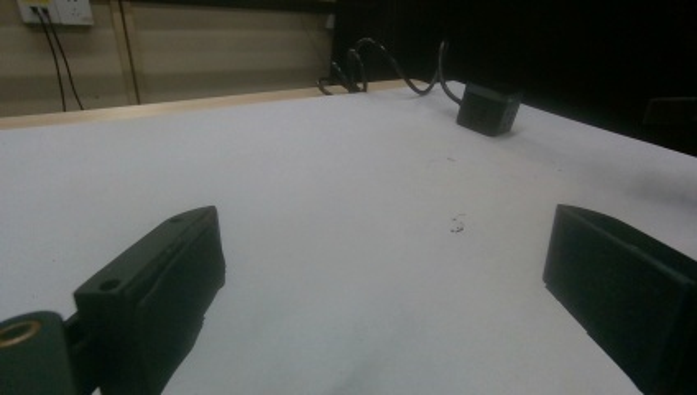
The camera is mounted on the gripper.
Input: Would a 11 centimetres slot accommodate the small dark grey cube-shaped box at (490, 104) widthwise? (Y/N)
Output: Y
